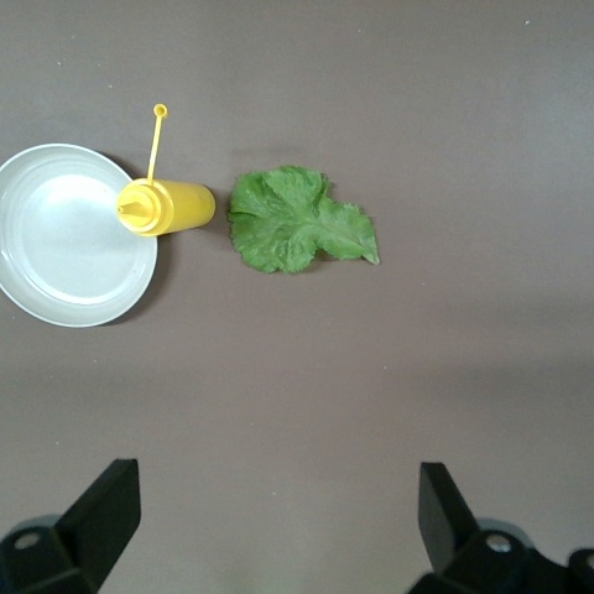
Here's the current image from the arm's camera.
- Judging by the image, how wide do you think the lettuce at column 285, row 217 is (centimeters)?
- Probably around 13.9 cm.
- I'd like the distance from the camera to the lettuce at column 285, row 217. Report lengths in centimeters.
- Close to 50.8 cm.
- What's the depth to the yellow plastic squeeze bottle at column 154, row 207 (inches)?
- 14.7 in, roughly.
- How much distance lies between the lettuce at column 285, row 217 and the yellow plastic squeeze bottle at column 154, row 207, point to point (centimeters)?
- Roughly 16.5 cm.
